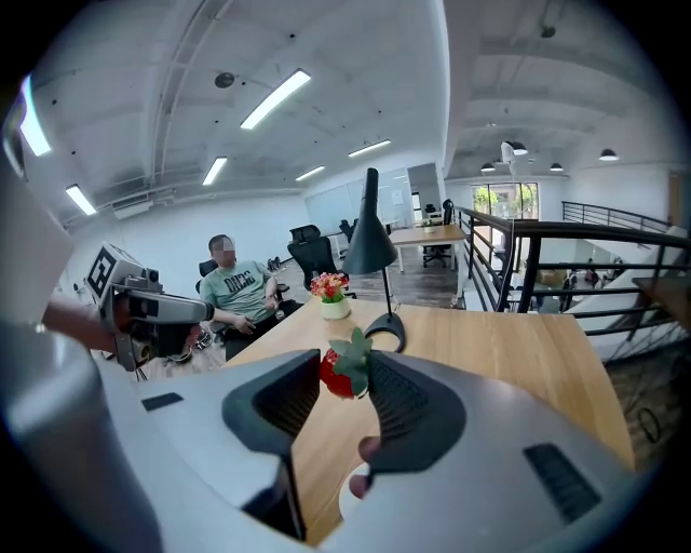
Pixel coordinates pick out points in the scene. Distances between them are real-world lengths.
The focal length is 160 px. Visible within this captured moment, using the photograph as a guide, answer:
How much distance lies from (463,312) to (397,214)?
16.594 ft

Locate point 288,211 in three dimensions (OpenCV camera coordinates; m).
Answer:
(-2.308, -2.414, 5.991)

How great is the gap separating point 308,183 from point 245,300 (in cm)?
614.9

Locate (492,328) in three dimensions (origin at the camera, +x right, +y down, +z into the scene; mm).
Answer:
(468, 183, 402)

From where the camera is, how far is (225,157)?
7.239ft

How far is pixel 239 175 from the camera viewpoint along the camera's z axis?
4202 mm

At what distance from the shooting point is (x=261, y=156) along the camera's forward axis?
3.872 m

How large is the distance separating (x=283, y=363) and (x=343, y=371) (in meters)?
0.040

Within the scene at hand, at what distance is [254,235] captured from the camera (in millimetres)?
5029

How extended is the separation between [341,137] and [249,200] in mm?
3650

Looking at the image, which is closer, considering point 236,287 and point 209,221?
point 236,287

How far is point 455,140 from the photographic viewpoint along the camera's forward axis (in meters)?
1.976

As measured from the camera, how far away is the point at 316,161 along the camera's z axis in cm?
518.1

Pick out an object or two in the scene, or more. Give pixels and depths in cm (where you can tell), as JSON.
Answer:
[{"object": "black lamp", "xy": [373, 255], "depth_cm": 35.5}, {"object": "small flower pot", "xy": [330, 297], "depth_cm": 65.5}, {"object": "tabletop", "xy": [507, 356]}, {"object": "strawberry", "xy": [339, 374], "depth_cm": 9.4}]

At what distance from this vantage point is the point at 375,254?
13.97 inches

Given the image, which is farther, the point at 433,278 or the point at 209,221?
the point at 209,221

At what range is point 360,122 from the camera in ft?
10.766

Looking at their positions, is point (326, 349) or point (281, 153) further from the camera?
point (281, 153)
